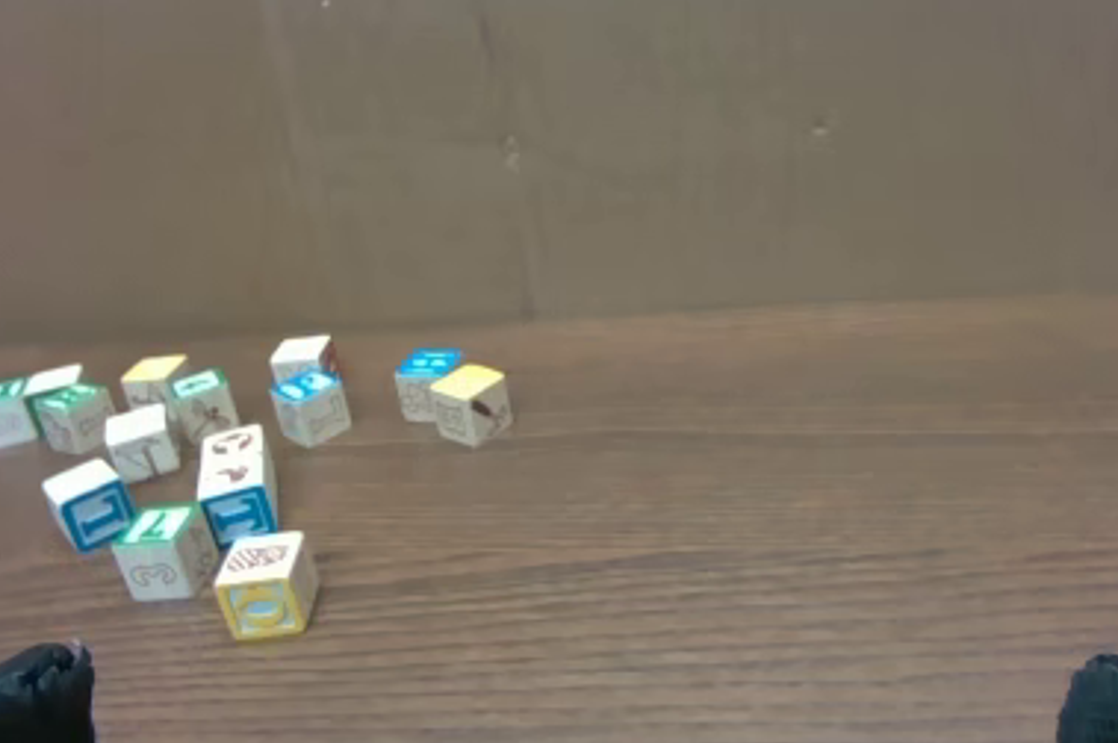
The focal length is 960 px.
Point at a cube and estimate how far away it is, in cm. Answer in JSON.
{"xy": [163, 549], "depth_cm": 41.0}
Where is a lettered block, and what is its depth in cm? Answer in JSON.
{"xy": [308, 399], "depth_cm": 52.2}
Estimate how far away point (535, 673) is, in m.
0.354
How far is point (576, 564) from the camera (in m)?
0.409
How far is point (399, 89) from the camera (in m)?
0.602
